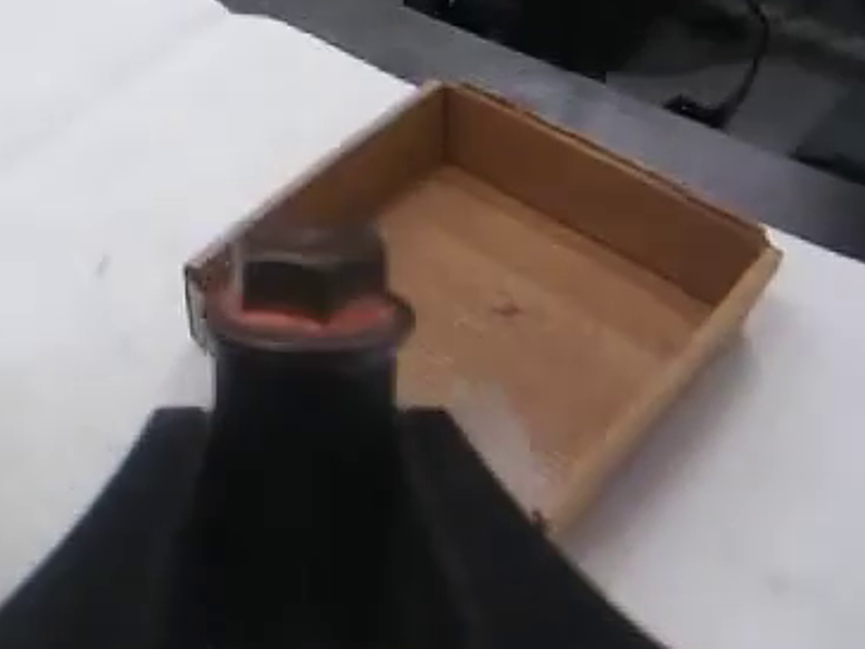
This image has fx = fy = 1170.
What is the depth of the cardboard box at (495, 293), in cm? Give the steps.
Actual size ~ 15.7 cm
Endpoints: (292, 186), (679, 390)
Size in pixels = sqrt((679 - 292)**2 + (390 - 186)**2) = 437 px
Depth = focal length * actual size / size in pixels = 1170 * 15.7 / 437 = 42.0 cm
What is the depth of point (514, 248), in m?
0.475
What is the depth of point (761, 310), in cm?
45.1
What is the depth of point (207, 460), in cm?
10.5
